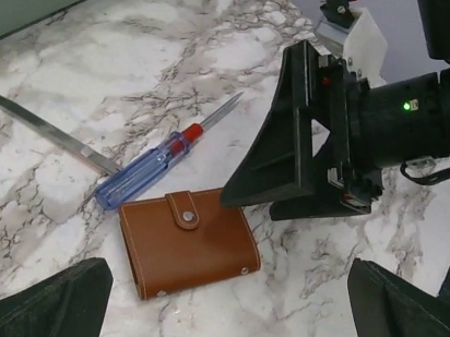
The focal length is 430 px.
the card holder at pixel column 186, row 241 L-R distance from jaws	left by 0.042 m
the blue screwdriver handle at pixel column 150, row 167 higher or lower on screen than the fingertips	higher
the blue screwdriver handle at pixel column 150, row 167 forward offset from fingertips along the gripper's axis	0.185 m
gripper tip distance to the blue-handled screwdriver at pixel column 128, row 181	0.227 m
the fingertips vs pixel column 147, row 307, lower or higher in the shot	higher
